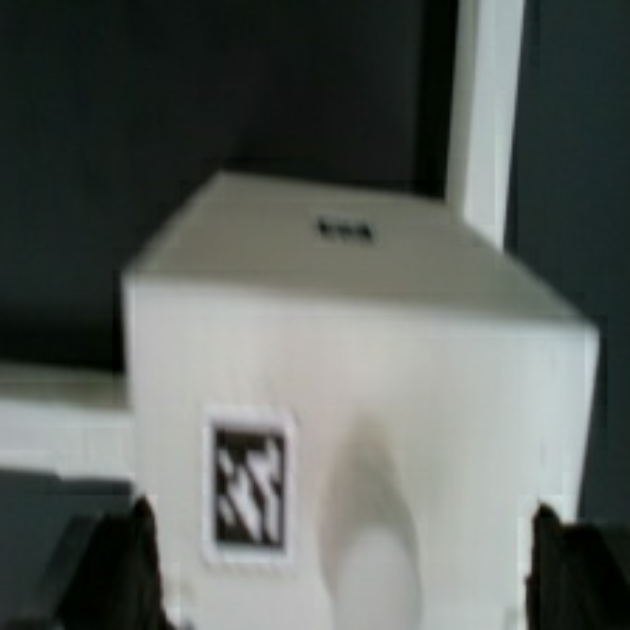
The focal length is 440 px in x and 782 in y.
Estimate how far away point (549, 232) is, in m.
0.246
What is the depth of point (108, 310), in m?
0.247
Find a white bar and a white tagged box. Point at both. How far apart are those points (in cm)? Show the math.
White bar: at (493, 127), depth ~ 20.5 cm
White tagged box: at (338, 338), depth ~ 11.1 cm
Difference in the image plane ~ 9.1 cm
Depth difference = 20.5 - 11.1 = 9.4 cm
Total distance = sqrt(difference in the image plane**2 + depth difference**2) = sqrt(9.1**2 + 9.4**2) = 13.1 cm
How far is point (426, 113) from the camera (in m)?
0.235
